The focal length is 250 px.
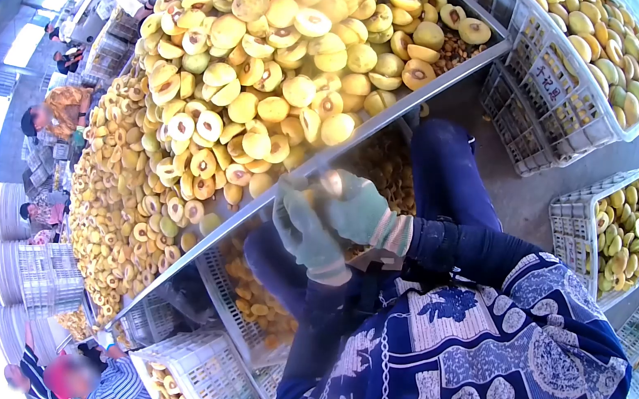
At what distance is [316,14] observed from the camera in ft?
1.129

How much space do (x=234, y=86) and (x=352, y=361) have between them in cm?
46.2

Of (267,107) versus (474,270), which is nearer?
(474,270)

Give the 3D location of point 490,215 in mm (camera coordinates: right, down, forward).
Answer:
(301, 28, 369)

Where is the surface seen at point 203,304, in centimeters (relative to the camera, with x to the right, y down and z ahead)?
(-54.9, 48.9, 101.6)

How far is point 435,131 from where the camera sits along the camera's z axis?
14.89 inches

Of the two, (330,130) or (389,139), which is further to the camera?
(389,139)

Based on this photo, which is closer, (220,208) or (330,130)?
(330,130)

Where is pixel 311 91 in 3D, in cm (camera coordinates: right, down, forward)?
(-1.6, -19.4, 42.3)

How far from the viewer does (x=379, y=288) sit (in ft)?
1.447

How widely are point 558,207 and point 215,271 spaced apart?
49.25 inches

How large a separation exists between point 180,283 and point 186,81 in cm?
89.7

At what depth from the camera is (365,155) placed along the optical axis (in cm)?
70.4

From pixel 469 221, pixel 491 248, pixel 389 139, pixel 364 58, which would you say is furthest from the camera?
pixel 389 139

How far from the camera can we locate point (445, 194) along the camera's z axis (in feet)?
1.191

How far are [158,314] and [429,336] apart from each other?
1.403m

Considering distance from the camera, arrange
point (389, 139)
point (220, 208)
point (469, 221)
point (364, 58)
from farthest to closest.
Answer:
point (389, 139) → point (220, 208) → point (364, 58) → point (469, 221)

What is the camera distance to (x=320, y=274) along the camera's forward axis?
32.9 centimetres

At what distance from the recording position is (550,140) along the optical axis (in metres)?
0.416

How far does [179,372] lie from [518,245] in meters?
0.825

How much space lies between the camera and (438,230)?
0.279m

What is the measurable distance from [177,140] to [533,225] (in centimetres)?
107.7

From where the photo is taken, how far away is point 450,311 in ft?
0.764
